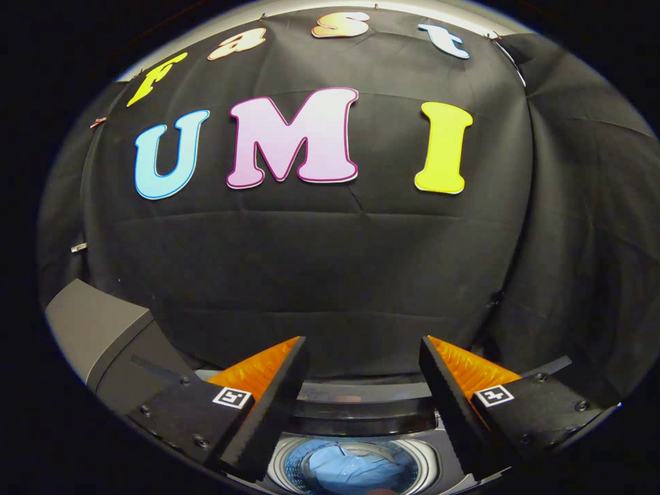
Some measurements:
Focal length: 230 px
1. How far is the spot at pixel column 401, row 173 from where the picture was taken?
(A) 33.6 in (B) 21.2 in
(B)
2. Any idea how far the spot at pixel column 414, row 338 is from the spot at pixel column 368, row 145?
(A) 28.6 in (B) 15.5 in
(A)
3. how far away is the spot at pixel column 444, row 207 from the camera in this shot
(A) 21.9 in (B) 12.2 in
(A)
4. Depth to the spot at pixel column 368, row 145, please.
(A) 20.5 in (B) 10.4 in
(A)
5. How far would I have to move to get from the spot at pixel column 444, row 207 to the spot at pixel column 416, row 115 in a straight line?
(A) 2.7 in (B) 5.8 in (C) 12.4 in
(C)
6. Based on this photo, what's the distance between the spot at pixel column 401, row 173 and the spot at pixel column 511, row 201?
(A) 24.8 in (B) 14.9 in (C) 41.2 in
(B)
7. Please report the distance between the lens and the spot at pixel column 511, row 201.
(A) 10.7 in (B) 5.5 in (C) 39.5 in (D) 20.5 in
(D)
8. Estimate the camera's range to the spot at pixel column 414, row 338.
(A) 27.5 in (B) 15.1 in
(A)
